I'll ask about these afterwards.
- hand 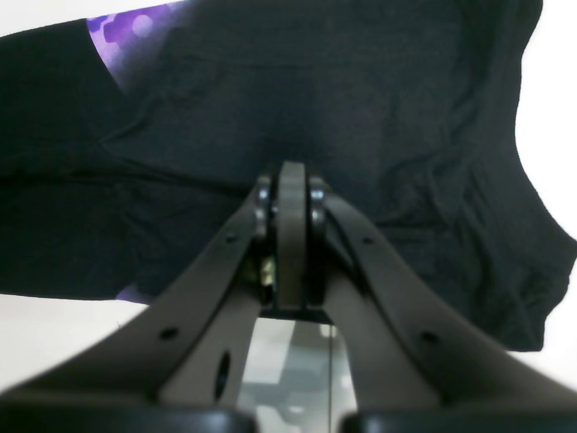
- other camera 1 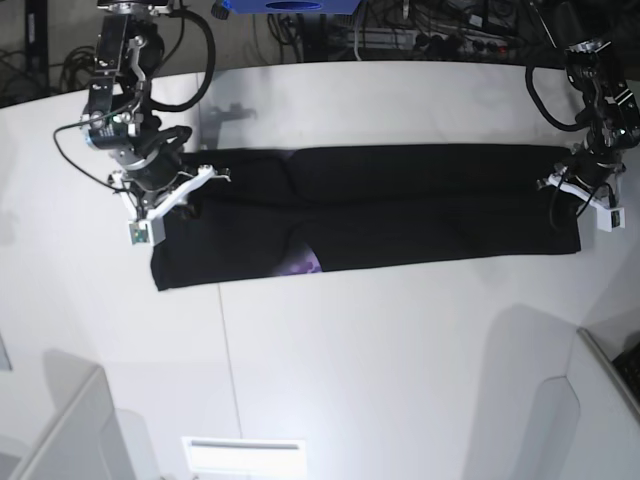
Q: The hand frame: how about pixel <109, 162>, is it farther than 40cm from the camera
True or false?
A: false
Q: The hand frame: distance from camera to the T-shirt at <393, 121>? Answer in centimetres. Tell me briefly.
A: The T-shirt at <393, 121> sits about 17.9cm away.
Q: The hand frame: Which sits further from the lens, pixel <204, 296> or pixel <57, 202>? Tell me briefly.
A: Pixel <57, 202> is further away.
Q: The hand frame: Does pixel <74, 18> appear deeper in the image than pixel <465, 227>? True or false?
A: true
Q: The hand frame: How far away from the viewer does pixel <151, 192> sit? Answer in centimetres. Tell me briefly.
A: 19.9cm or so.
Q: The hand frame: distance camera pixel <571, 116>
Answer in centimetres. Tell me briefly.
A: Around 16.5cm.
